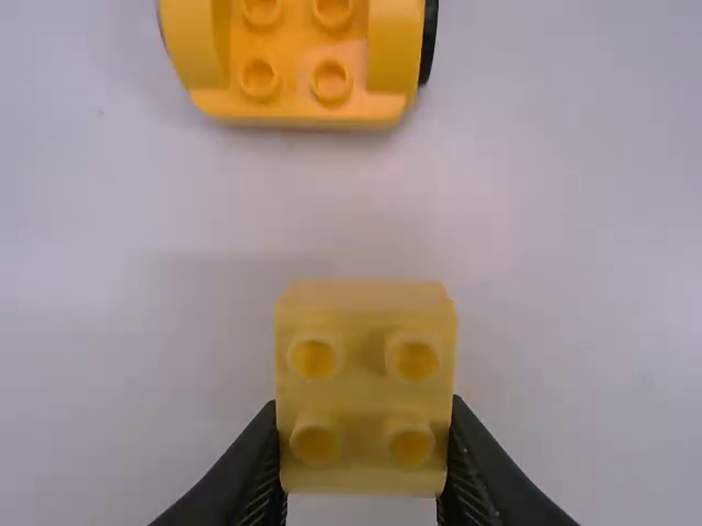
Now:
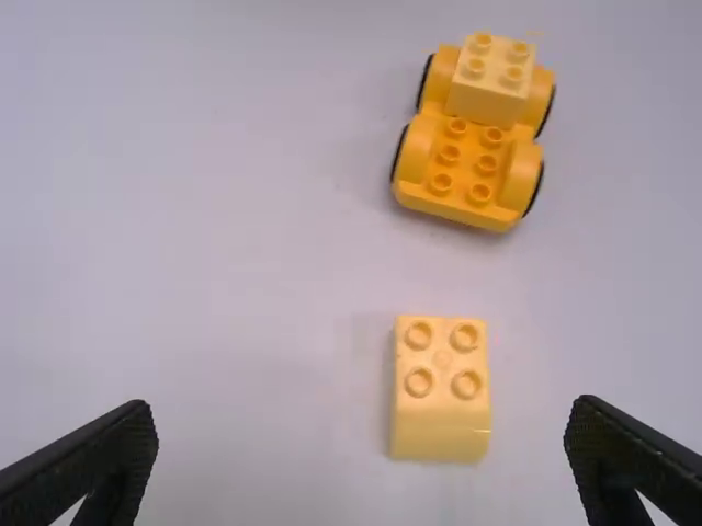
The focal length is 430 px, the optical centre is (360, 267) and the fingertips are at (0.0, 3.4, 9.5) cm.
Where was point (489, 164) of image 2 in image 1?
[335, 7]
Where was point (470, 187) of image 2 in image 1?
[310, 72]
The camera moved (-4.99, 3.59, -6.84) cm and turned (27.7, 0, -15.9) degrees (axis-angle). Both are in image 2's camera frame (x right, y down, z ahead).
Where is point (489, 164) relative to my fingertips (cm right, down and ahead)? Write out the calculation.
In image 1: (335, 7)
Lens distortion: small
Corrected for the turn = (335, 7) rotated by (-27.7, 0, 15.9) degrees = (374, 241)
Disparity in x = 374 - 489 = -115 px
Pixels from centre = 374 - 360 = 14 px
Depth = (focal length * move right - pixels from centre * move ahead) / disparity = (430 * (-4.99) - 14 * (-6.84)) / (-115) = (-2145.7 - (-95.76)) / (-115) = -2049.94 / (-115) = 17.8 cm
Right of the camera = (x - centre x) * depth / focal length = (489 - 360) * 17.8 / 430 = 5.3 cm
Down from the camera = (y - centre y) * depth / focal length = (164 - 267) * 17.8 / 430 = -4.3 cm
From the fingertips = (right, down, depth) - fingertips = (5.3, -4.3, 17.8) - (0.0, 3.4, 9.5) = (5.3, -7.7, 8.3) cm
Between the fingers? no
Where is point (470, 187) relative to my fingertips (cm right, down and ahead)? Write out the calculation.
In image 1: (310, 72)
Lens distortion: small
Corrected for the turn = (310, 72) rotated by (-27.7, 0, 15.9) degrees = (337, 284)
Disparity in x = 337 - 470 = -133 px
Pixels from centre = 337 - 360 = -23 px
Depth = (focal length * move right - pixels from centre * move ahead) / disparity = (430 * (-4.99) - (-23) * (-6.84)) / (-133) = (-2145.7 - 157.32) / (-133) = -2303.02 / (-133) = 17.3 cm
Right of the camera = (x - centre x) * depth / focal length = (470 - 360) * 17.3 / 430 = 4.4 cm
Down from the camera = (y - centre y) * depth / focal length = (187 - 267) * 17.3 / 430 = -3.2 cm
From the fingertips = (right, down, depth) - fingertips = (4.4, -3.2, 17.3) - (0.0, 3.4, 9.5) = (4.4, -6.6, 7.8) cm
Between the fingers? no
